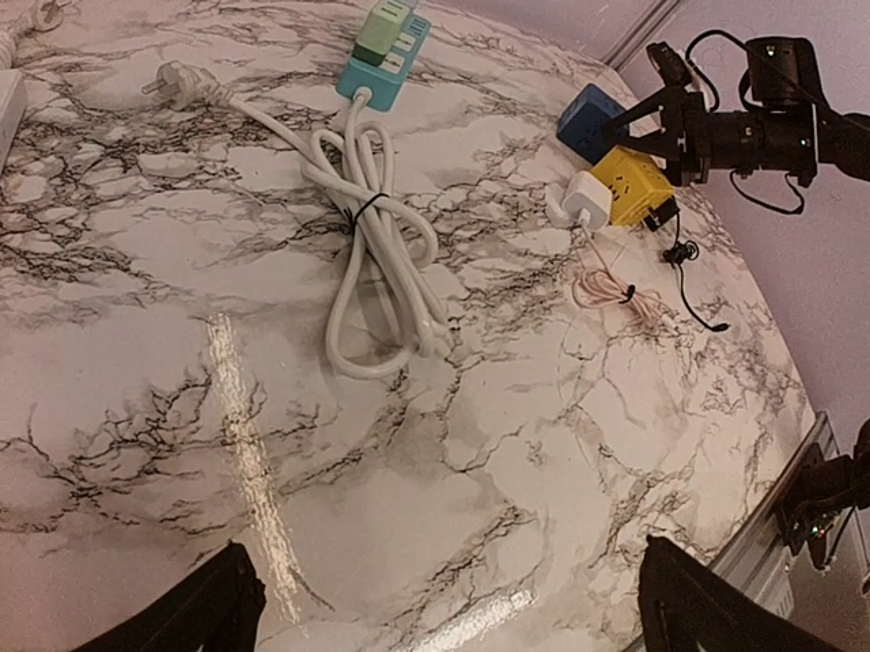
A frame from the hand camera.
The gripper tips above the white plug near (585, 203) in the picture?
No.
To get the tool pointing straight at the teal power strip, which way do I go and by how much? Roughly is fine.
About 47 mm to the left and 136 mm up.
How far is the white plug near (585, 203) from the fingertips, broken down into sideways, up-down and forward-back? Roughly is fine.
124 mm to the right, 34 mm up and 337 mm forward to reach the white plug near (585, 203).
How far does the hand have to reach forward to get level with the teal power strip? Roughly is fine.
Around 308 mm to go.
